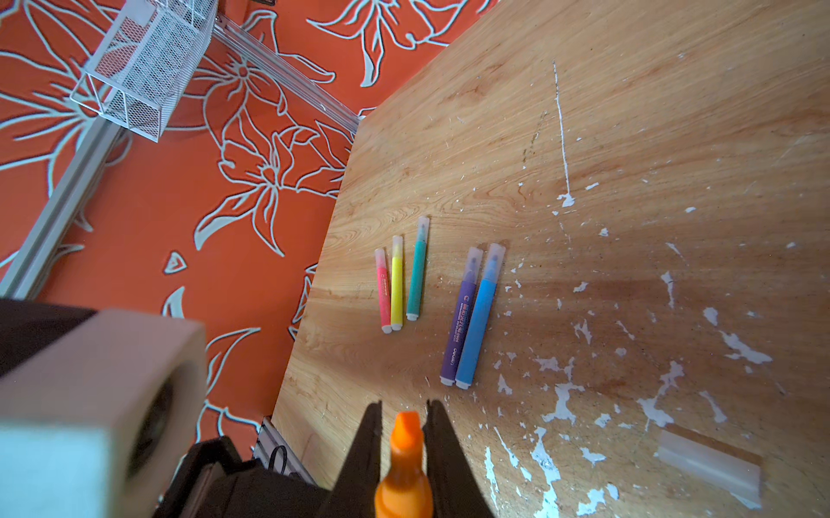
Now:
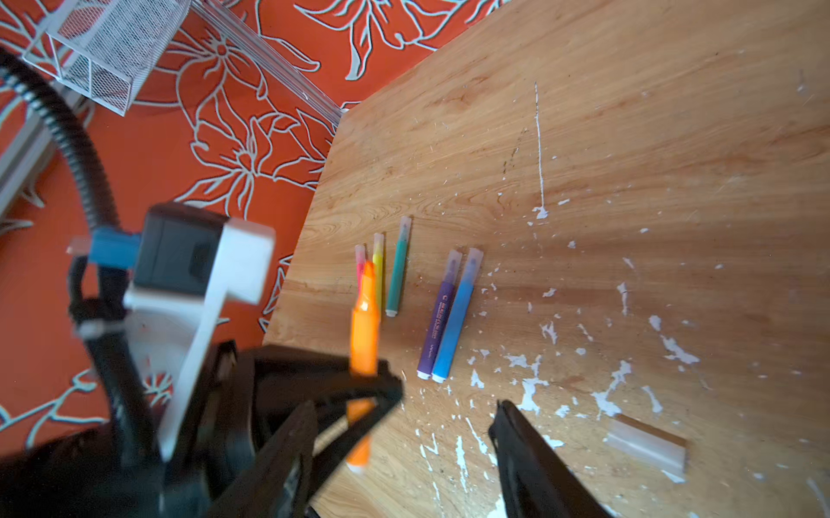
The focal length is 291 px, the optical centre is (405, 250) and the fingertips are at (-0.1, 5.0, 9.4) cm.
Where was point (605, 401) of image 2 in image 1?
[653, 409]
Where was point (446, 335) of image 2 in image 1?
[469, 338]
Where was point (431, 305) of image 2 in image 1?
[452, 307]
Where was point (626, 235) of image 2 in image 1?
[668, 217]
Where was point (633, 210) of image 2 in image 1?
[675, 187]
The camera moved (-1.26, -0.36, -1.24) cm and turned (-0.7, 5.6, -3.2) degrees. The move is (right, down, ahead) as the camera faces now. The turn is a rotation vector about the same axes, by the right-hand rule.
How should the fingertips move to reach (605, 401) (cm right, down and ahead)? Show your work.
Match in image 1: (653, 409)
Lens distortion: small
With the camera's turn undone = (653, 409) rotated by (0.7, -5.6, 3.2) degrees = (598, 405)
Parallax in x = 598 − 605 = -7 px, too small to triangulate
Estimated depth ≈ 20.4 cm
Right of the camera ≈ 14.0 cm
Down from the camera ≈ 9.9 cm
Offset = (right, down, depth) − fingertips = (14.0, 9.9, 20.4) − (-0.1, 5.0, 9.4) = (14.1, 4.9, 11.0) cm
If I closed now, would that point be between the fingertips? no
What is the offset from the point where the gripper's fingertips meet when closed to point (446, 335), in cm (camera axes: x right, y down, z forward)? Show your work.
Match in image 1: (469, 338)
Lens distortion: small
With the camera's turn undone = (469, 338) rotated by (0.7, -5.6, 3.2) degrees = (435, 335)
Parallax in x = 435 − 446 = -11 px
Pixels from centre = 435 − 405 = 30 px
Depth = (focal length × move right − pixels from centre × move ahead) ÷ parallax = (291 × (-1.26) − 30 × (-1.24)) ÷ (-11) = (-366.66 − (-37.2)) ÷ (-11) = -329.46 ÷ (-11) = 30.0 cm
Right of the camera ≈ 4.2 cm
Down from the camera ≈ 8.2 cm
Offset = (right, down, depth) − fingertips = (4.2, 8.2, 30.0) − (-0.1, 5.0, 9.4) = (4.3, 3.2, 20.6) cm
If I closed now, would that point be between the fingertips? no
